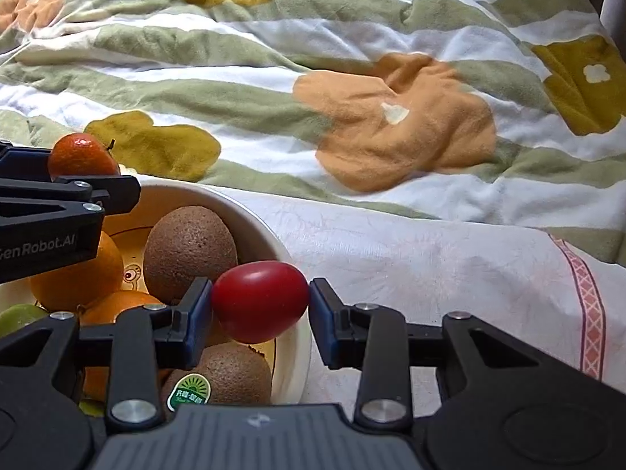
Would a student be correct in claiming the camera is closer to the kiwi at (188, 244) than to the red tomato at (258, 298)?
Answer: No
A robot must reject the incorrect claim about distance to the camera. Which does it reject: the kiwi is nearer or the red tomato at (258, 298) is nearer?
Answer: The kiwi is nearer
